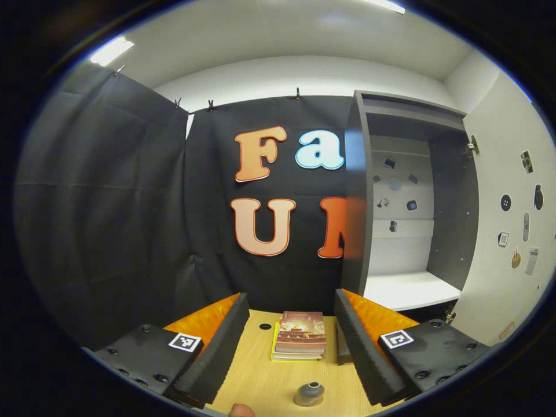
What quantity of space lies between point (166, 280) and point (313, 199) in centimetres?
85.6

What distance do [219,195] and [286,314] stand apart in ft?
2.472

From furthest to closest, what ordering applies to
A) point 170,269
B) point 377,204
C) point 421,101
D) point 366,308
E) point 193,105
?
point 193,105
point 170,269
point 377,204
point 421,101
point 366,308

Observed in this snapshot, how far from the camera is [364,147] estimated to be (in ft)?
1.179

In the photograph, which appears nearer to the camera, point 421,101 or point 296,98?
point 421,101

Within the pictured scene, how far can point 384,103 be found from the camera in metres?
0.369

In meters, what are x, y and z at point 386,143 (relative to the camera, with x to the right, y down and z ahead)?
(0.433, -0.305, 0.616)

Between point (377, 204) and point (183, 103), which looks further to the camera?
point (183, 103)

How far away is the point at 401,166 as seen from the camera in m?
0.603

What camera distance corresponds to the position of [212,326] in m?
0.089

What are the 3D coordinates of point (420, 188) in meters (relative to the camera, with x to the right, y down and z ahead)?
(0.573, -0.095, 0.581)

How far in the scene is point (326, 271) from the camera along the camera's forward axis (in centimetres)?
81.6

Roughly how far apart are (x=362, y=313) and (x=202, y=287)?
1.060 metres

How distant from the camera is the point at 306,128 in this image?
34.16 inches

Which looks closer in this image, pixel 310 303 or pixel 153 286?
pixel 153 286

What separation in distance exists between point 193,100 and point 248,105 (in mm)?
642

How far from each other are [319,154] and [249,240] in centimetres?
59.2

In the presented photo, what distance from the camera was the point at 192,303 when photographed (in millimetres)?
840

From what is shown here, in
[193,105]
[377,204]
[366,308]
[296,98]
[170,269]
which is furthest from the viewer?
[193,105]

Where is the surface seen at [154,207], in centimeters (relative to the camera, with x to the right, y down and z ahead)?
(-59.3, -0.7, 74.4)

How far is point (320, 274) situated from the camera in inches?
32.47

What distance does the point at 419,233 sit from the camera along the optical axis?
1.894 ft

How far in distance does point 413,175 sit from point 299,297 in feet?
2.820
